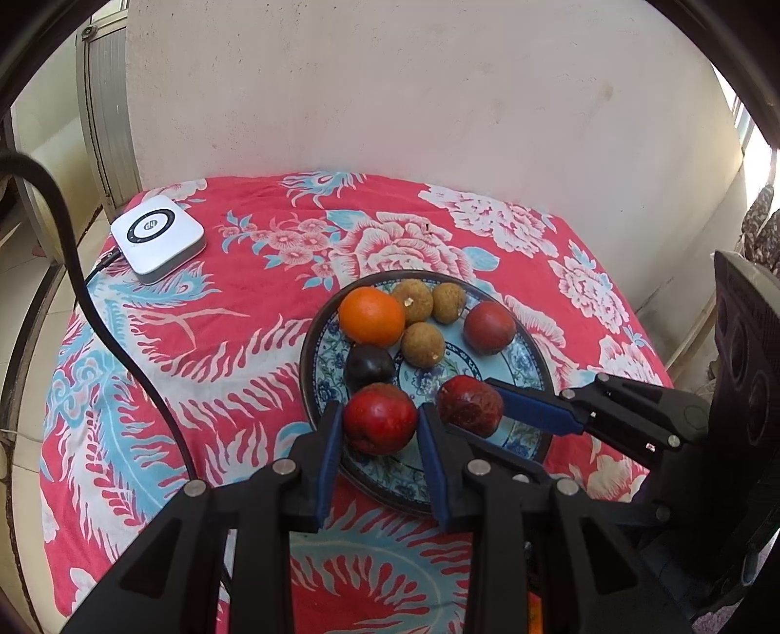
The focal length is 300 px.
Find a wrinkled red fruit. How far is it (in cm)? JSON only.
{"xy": [467, 404], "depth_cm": 12.4}
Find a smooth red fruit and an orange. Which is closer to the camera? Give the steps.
Smooth red fruit: at (380, 417), depth ≈ 10.7 cm
Orange: at (372, 315), depth ≈ 14.2 cm
Compare the depths: 10.7 < 14.2
Closer: smooth red fruit
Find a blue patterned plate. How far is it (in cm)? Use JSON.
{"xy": [394, 478], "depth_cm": 12.4}
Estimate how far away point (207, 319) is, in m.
0.155
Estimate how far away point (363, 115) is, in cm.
22.5
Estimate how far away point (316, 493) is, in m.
0.072
